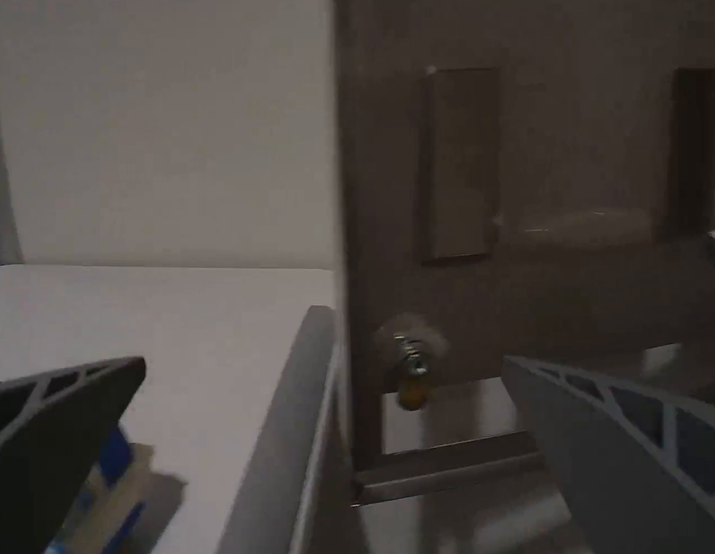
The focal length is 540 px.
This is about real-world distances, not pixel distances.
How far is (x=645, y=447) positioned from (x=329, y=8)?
7.23 inches

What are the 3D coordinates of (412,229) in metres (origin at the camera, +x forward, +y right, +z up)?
(0.235, 0.025, 0.020)

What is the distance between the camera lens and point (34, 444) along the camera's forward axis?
0.075m

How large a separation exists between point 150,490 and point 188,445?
41 millimetres

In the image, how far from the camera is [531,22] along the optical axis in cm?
21.8

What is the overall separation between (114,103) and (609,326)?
0.566 m

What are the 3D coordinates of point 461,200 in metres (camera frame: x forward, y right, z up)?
(0.236, 0.047, 0.032)

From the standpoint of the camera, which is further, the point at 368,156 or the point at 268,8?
the point at 268,8

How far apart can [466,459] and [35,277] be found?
0.565m

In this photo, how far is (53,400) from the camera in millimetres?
80

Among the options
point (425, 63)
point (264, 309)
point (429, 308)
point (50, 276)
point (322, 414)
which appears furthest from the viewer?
point (50, 276)

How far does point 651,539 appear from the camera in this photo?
0.239ft

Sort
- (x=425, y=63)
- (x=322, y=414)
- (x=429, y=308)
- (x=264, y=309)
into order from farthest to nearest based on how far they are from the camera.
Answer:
(x=264, y=309)
(x=322, y=414)
(x=429, y=308)
(x=425, y=63)

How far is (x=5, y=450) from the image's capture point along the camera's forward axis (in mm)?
69

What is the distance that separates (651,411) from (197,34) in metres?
0.604

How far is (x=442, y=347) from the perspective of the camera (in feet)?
0.846

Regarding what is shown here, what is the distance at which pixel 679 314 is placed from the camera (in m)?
0.289

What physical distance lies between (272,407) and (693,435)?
0.312 m

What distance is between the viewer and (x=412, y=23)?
0.678 feet

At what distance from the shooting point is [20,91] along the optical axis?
589 mm

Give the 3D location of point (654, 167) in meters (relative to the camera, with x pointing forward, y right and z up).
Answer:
(0.256, 0.145, 0.051)

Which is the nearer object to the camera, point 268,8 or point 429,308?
point 429,308
